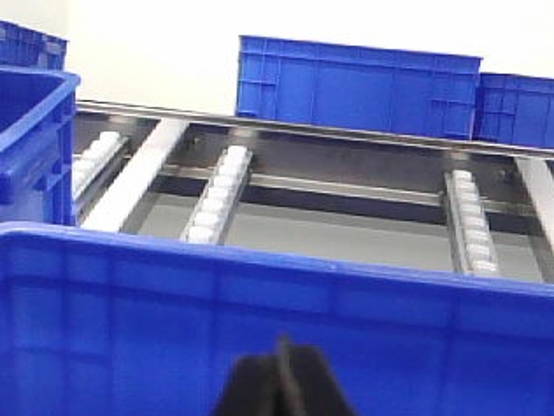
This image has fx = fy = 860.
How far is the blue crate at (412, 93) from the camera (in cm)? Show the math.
True size ≈ 40.1 cm
Edge pixels: (239, 77), (474, 98)
Size in pixels = √((474 - 239)² + (98 - 77)²) = 236 px
Depth = focal length × true size / size in pixels = 860 × 40.1 / 236 = 146.1 cm
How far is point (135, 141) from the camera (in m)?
1.15
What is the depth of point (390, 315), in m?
0.49
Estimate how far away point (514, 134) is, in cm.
169.6
